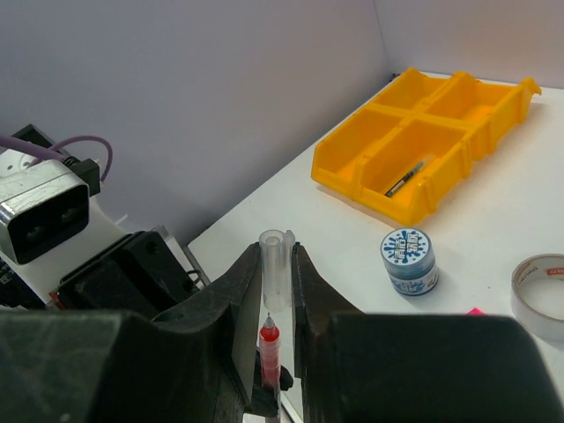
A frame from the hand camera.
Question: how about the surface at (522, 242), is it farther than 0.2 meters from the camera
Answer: Yes

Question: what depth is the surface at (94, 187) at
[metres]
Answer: Around 0.200 meters.

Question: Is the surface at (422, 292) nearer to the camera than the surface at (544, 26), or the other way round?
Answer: I'd say the surface at (422, 292).

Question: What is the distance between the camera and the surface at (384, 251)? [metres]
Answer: Estimated at 0.447 meters.

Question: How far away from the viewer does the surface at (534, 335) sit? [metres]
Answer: Looks like 0.376 meters.

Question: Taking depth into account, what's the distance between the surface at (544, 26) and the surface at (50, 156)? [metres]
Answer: Somewhere around 0.738 meters.

